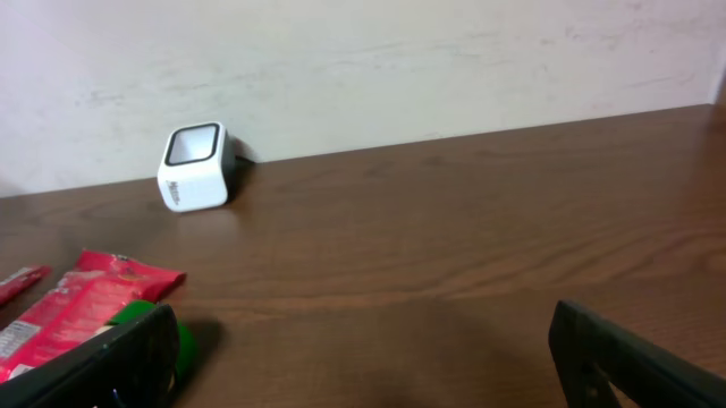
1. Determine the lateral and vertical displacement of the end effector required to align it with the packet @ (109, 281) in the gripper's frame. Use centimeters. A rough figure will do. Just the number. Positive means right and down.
-24, 14
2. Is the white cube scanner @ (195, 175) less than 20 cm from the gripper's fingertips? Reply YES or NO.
NO
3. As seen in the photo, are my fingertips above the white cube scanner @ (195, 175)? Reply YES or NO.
NO
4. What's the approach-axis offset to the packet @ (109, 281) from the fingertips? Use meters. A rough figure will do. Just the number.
0.21
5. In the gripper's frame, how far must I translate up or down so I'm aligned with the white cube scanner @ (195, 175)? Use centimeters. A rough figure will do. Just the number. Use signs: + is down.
10
